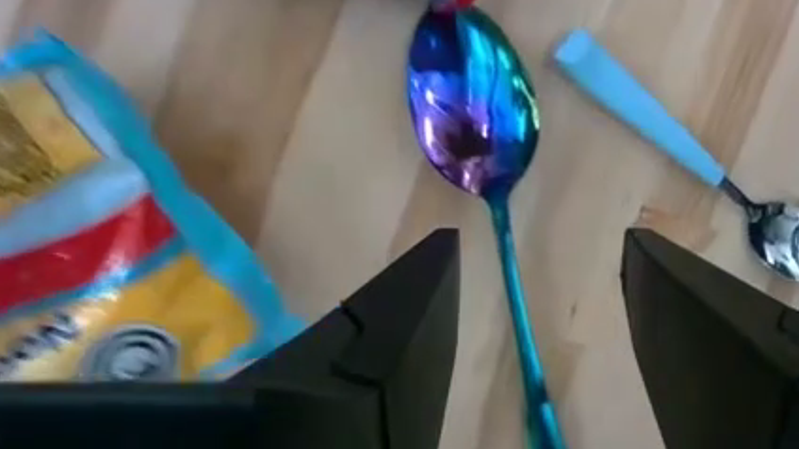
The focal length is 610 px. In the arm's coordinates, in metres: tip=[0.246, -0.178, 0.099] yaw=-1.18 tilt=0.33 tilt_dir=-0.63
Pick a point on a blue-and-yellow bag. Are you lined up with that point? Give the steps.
Blue-and-yellow bag: pixel (36, 234)
Where the gripper would land: (443, 155)
Gap right in the image ≈ -0.108 m
Gap up in the image ≈ -0.011 m
Image right, in the arm's axes = (cos(yaw), sin(yaw)) = (cos(-1.18), sin(-1.18)) = (0.381, -0.925)
Image up, in the arm's axes = (-sin(yaw), cos(yaw)) = (0.925, 0.381)
Move = gap right · image right + gap up · image up = -0.108 · (0.381, -0.925) + (-0.011) · (0.925, 0.381) = (-0.051, 0.096) m
Goal = tip + move = (0.246, -0.178) + (-0.051, 0.096) = (0.195, -0.082) m
Length of the move = √((-0.051)² + 0.096²) = 0.109 m
Lined up (within 0.02 m)? 0.109 ≥ 0.02, so no
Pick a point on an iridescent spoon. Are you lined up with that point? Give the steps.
Iridescent spoon: pixel (472, 125)
Where the gripper would land: (443, 155)
Gap right in the image ≈ 0.009 m
Gap up in the image ≈ 0.009 m
Image right, in the arm's axes = (cos(yaw), sin(yaw)) = (cos(-1.18), sin(-1.18)) = (0.381, -0.925)
Image up, in the arm's axes = (-sin(yaw), cos(yaw)) = (0.925, 0.381)
Move = gap right · image right + gap up · image up = 0.009 · (0.381, -0.925) + 0.009 · (0.925, 0.381) = (0.012, -0.005) m
Goal = tip + move = (0.246, -0.178) + (0.012, -0.005) = (0.258, -0.183) m
Length of the move = √(0.012² + (-0.005)²) = 0.013 m
Lined up (within 0.02 m)? 0.013 < 0.02, so yes
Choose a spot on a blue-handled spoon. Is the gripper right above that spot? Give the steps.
Blue-handled spoon: pixel (675, 149)
Where the gripper would land: (443, 155)
Gap right in the image ≈ 0.093 m
Gap up in the image ≈ -0.006 m
Image right, in the arm's axes = (cos(yaw), sin(yaw)) = (cos(-1.18), sin(-1.18)) = (0.381, -0.925)
Image up, in the arm's axes = (-sin(yaw), cos(yaw)) = (0.925, 0.381)
Move = gap right · image right + gap up · image up = 0.093 · (0.381, -0.925) + (-0.006) · (0.925, 0.381) = (0.030, -0.088) m
Goal = tip + move = (0.246, -0.178) + (0.030, -0.088) = (0.276, -0.266) m
Length of the move = √(0.030² + (-0.088)²) = 0.093 m
Lined up (within 0.02 m)? 0.093 ≥ 0.02, so no
